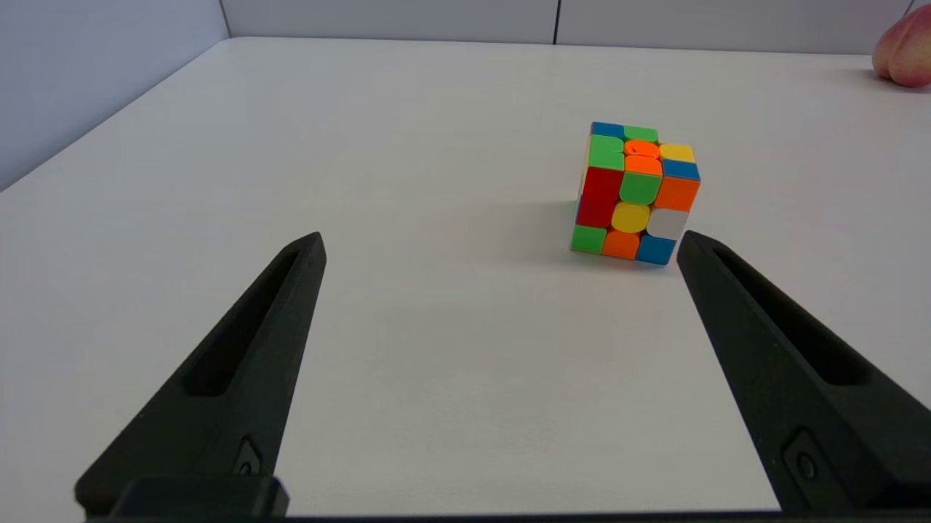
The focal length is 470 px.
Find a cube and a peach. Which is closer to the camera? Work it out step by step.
Cube: at (641, 180), depth ≈ 23.2 cm
Peach: at (903, 48), depth ≈ 46.8 cm
Comparison: 23.2 < 46.8
Answer: cube
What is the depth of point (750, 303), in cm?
9.0
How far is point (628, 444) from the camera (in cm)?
18.5
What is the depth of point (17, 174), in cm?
32.6
